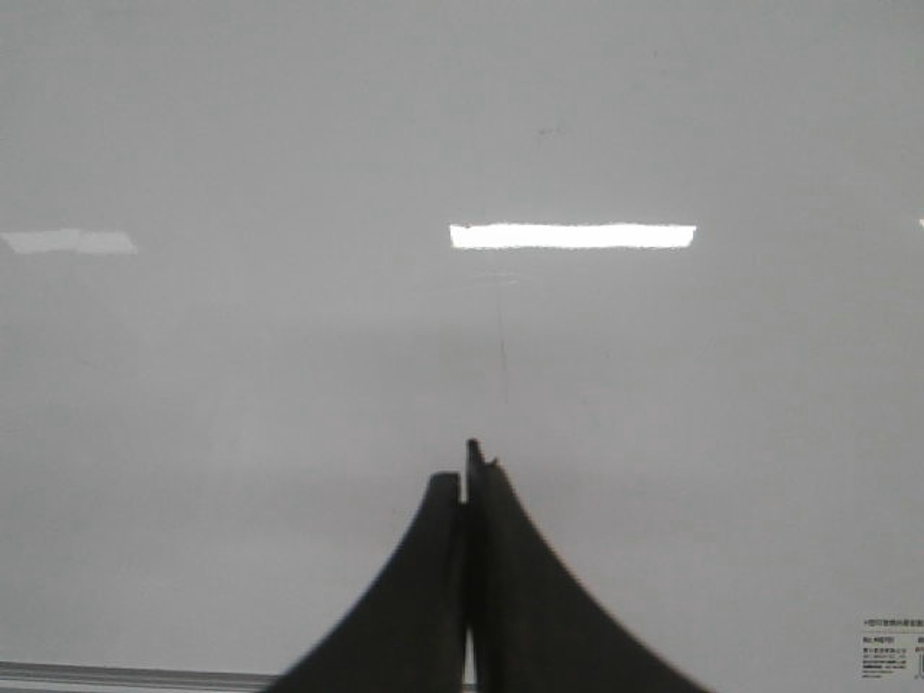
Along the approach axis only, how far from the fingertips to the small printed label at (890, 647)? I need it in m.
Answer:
It's 0.144 meters.
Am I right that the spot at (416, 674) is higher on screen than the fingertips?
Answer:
No.
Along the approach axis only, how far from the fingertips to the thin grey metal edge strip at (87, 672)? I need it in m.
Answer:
It's 0.163 meters.
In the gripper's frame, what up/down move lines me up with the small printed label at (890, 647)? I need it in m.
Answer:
The up/down offset of the small printed label at (890, 647) from the tool axis, in the gripper frame, is 0.166 meters down.
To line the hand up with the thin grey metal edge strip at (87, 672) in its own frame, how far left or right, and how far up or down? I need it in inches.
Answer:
The gripper should go 7.1 inches left and 7.9 inches down.
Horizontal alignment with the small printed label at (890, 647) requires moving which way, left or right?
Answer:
The small printed label at (890, 647)? right.
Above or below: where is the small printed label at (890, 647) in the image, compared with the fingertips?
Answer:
In the image, the small printed label at (890, 647) is below the fingertips.
